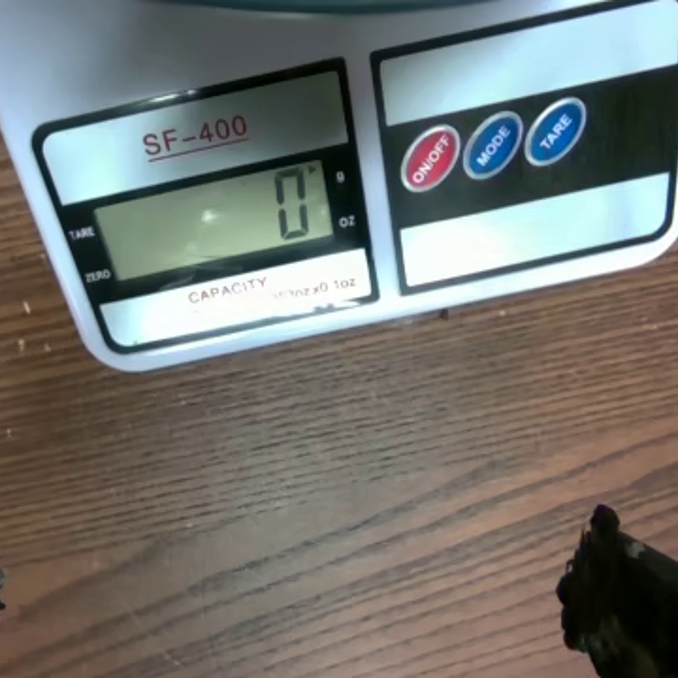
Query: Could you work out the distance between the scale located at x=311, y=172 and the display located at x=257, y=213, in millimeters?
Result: 15 millimeters.
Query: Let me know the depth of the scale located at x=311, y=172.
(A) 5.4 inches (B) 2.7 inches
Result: A
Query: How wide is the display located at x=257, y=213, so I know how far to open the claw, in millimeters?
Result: 18 millimeters.
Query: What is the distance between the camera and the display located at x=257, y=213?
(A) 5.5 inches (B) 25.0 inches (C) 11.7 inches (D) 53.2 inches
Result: A
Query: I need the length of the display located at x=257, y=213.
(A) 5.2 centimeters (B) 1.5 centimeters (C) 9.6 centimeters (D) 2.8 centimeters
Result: A
